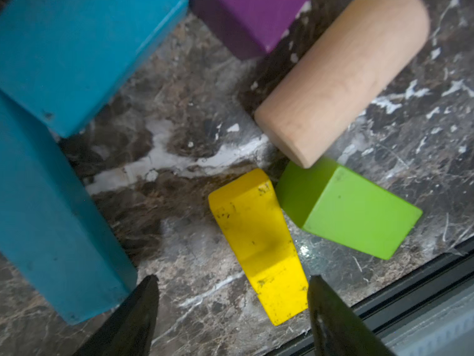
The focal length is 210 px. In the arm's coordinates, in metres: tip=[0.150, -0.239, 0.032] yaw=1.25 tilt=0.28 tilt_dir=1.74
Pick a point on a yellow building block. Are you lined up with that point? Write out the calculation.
Yellow building block: pixel (244, 204)
Where the gripper would land: (221, 248)
Error right in the image ≈ 0.008 m
Error up in the image ≈ 0.034 m
Image right, in the arm's axes = (cos(yaw), sin(yaw)) = (cos(1.25), sin(1.25)) = (0.315, 0.949)
Image up, in the arm's axes = (-sin(yaw), cos(yaw)) = (-0.949, 0.315)
Move = error right · image right + error up · image up = 0.008 · (0.315, 0.949) + 0.034 · (-0.949, 0.315) = (-0.030, 0.018) m
Target = tip + move = (0.150, -0.239) + (-0.030, 0.018) = (0.120, -0.221) m
Distance to move = √((-0.030)² + 0.018²) = 0.035 m
Lined up (within 0.02 m)? 0.035 ≥ 0.02, so no
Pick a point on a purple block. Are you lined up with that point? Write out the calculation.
Purple block: pixel (248, 11)
Where the gripper would land: (221, 248)
Error right in the image ≈ 0.002 m
Error up in the image ≈ 0.098 m
Image right, in the arm's axes = (cos(yaw), sin(yaw)) = (cos(1.25), sin(1.25)) = (0.315, 0.949)
Image up, in the arm's axes = (-sin(yaw), cos(yaw)) = (-0.949, 0.315)
Move = error right · image right + error up · image up = 0.002 · (0.315, 0.949) + 0.098 · (-0.949, 0.315) = (-0.092, 0.033) m
Target = tip + move = (0.150, -0.239) + (-0.092, 0.033) = (0.058, -0.206) m
Distance to move = √((-0.092)² + 0.033²) = 0.098 m
Lined up (within 0.02 m)? 0.098 ≥ 0.02, so no
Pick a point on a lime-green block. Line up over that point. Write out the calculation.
Lime-green block: pixel (335, 205)
Where the gripper would land: (221, 248)
Error right in the image ≈ 0.042 m
Error up in the image ≈ 0.036 m
Image right, in the arm's axes = (cos(yaw), sin(yaw)) = (cos(1.25), sin(1.25)) = (0.315, 0.949)
Image up, in the arm's axes = (-sin(yaw), cos(yaw)) = (-0.949, 0.315)
Move = error right · image right + error up · image up = 0.042 · (0.315, 0.949) + 0.036 · (-0.949, 0.315) = (-0.021, 0.051) m
Target = tip + move = (0.150, -0.239) + (-0.021, 0.051) = (0.129, -0.188) m
Distance to move = √((-0.021)² + 0.051²) = 0.055 m
Already lined up (within 0.02 m)? 0.055 ≥ 0.02, so no
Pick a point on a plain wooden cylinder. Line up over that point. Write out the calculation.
Plain wooden cylinder: pixel (373, 40)
Where the gripper would land: (221, 248)
Error right in the image ≈ 0.045 m
Error up in the image ≈ 0.093 m
Image right, in the arm's axes = (cos(yaw), sin(yaw)) = (cos(1.25), sin(1.25)) = (0.315, 0.949)
Image up, in the arm's axes = (-sin(yaw), cos(yaw)) = (-0.949, 0.315)
Move = error right · image right + error up · image up = 0.045 · (0.315, 0.949) + 0.093 · (-0.949, 0.315) = (-0.074, 0.072) m
Target = tip + move = (0.150, -0.239) + (-0.074, 0.072) = (0.076, -0.167) m
Distance to move = √((-0.074)² + 0.072²) = 0.103 m
Already lined up (within 0.02 m)? 0.103 ≥ 0.02, so no
